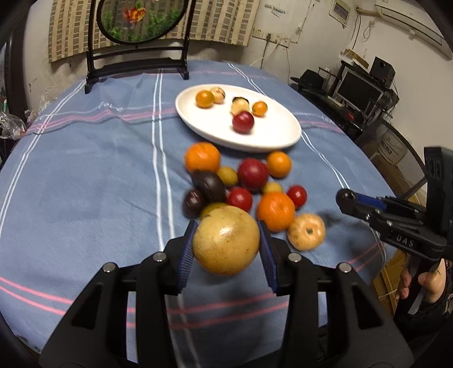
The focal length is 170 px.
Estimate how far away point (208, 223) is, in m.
0.10
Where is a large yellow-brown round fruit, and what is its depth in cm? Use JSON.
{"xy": [226, 241], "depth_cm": 9.6}
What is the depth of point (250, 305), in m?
0.12
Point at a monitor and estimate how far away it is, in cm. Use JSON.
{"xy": [359, 88], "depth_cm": 99.7}
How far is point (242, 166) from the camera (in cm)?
21.2
